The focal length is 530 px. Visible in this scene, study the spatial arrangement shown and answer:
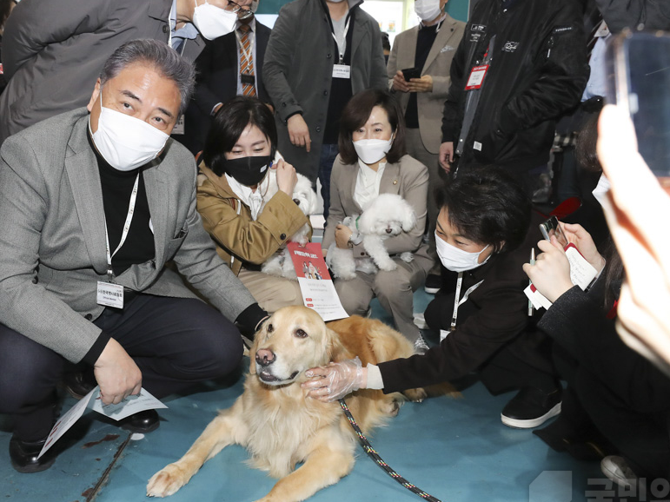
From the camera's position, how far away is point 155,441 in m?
2.12

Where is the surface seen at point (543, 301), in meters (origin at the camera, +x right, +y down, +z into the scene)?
(0.70, 0.17, 1.81)

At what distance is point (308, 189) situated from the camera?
3121 mm

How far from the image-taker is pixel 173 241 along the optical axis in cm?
217

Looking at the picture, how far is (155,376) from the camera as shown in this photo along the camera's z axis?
89.9 inches

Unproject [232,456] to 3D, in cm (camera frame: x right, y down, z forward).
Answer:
(-41, 81, 209)

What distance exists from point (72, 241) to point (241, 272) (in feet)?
4.03

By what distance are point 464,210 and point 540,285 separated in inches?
27.8

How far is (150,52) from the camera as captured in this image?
1810 millimetres

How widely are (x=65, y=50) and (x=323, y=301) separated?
163 centimetres

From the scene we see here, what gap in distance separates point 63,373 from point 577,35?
113 inches

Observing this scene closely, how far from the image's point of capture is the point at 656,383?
4.82ft

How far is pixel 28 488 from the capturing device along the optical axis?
5.81ft

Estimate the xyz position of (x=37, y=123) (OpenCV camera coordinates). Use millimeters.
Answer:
(-1072, -459, 1864)

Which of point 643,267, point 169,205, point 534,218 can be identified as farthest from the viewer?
point 534,218

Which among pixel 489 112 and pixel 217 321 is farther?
pixel 489 112

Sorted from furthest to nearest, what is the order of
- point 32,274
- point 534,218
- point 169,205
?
point 534,218 > point 169,205 > point 32,274

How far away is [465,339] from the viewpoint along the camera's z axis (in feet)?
6.96

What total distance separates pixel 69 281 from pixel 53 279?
55 mm

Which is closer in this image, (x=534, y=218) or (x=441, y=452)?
(x=441, y=452)

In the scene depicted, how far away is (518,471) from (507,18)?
7.68ft

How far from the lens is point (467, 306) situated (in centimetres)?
262

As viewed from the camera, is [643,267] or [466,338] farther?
[466,338]
